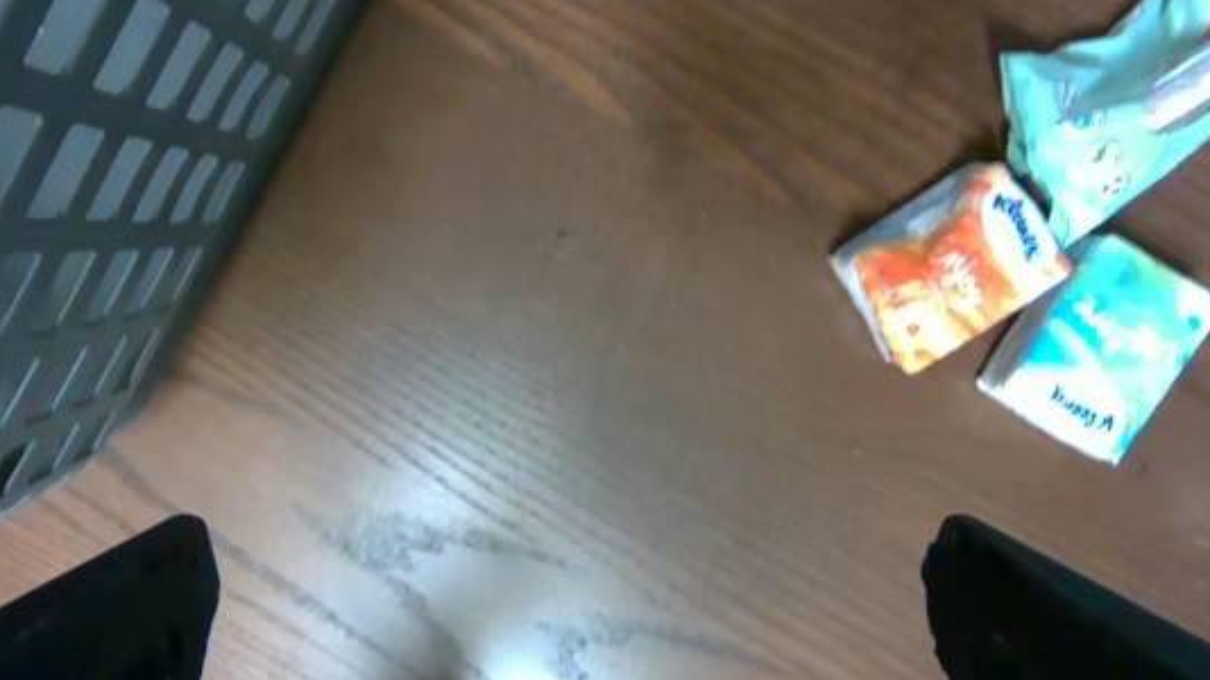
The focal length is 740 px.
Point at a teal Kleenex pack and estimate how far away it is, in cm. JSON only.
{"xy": [1097, 345], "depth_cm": 27.2}
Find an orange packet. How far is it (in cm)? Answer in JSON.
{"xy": [952, 264], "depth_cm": 27.1}
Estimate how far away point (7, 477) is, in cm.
23.9
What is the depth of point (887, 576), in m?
0.31
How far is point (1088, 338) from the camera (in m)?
0.27
